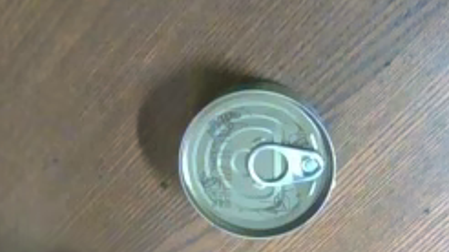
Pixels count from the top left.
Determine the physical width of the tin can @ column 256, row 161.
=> 7.5 cm
